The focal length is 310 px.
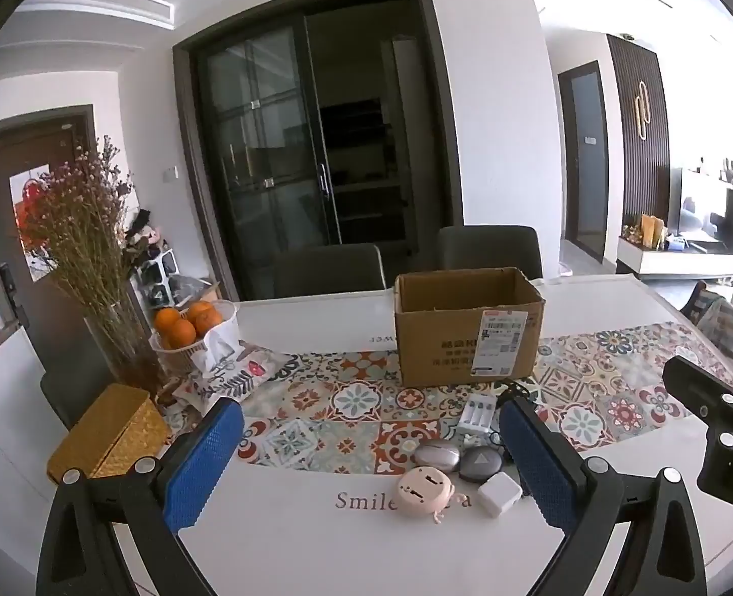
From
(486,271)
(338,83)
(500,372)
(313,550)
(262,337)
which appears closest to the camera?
(313,550)

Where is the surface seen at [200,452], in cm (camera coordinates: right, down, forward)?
(-5.1, 4.6, 7.6)

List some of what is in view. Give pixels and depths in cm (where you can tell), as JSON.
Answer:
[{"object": "pink round toy", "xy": [424, 492], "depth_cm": 30.6}, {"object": "white cube charger", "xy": [498, 495], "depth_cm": 28.5}, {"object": "white battery charger", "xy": [477, 411], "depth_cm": 44.0}, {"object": "tissue pouch", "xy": [233, 373], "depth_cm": 53.6}, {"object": "open cardboard box", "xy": [468, 327], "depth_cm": 44.6}, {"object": "woven yellow box", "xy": [109, 436]}]

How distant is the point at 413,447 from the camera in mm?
410

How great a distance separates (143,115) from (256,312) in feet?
6.12

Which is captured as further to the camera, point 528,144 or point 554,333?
point 528,144

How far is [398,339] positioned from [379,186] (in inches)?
112.36

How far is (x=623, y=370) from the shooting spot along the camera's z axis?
1.425 ft

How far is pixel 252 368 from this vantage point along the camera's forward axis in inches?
22.14

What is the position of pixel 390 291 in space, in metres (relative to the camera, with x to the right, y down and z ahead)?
(0.068, -0.019, 0.889)

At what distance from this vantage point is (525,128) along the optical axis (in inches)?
51.74

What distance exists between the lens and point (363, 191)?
3.10m

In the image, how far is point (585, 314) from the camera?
62.8 cm

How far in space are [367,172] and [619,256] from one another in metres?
2.62

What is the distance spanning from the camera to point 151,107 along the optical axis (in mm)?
1418

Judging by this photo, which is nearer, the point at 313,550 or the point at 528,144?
the point at 313,550

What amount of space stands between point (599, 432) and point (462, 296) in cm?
35.7

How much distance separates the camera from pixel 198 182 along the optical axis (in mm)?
1650
